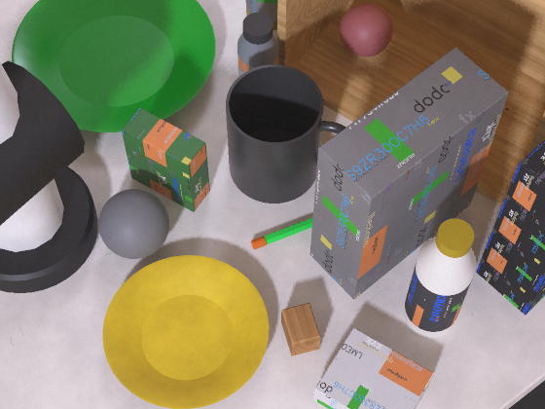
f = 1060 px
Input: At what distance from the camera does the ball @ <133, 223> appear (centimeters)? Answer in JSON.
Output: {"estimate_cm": 97.4}
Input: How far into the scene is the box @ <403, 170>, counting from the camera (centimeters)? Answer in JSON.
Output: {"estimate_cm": 84.9}
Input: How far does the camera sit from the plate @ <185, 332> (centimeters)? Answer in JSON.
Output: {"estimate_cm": 98.4}
